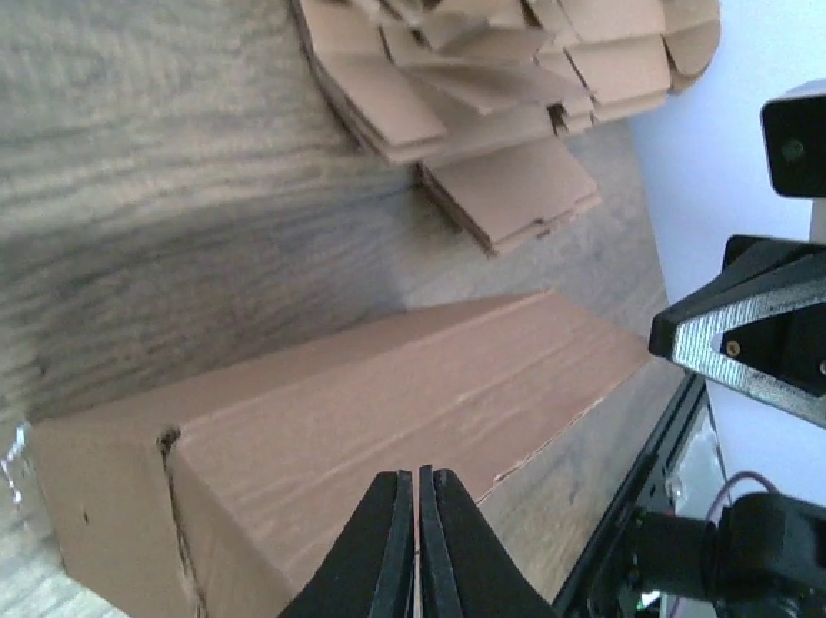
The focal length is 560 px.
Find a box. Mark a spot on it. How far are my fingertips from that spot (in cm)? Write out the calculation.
Where the fingertips would meet: at (416, 502), depth ≈ 9.5 cm
Box: at (202, 493), depth ≈ 10.8 cm
Ahead = object depth - fingertip depth = 10.8 - 9.5 = 1.3 cm
Right of the fingertips ≈ -4.2 cm
Down from the fingertips ≈ 0.3 cm
Total distance = sqrt(ahead^2 + right^2 + down^2) = sqrt(1.3^2 + (-4.2)^2 + 0.3^2) = 4.4 cm
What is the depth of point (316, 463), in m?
0.12
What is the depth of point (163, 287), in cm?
20.9
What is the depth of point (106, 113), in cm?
20.0
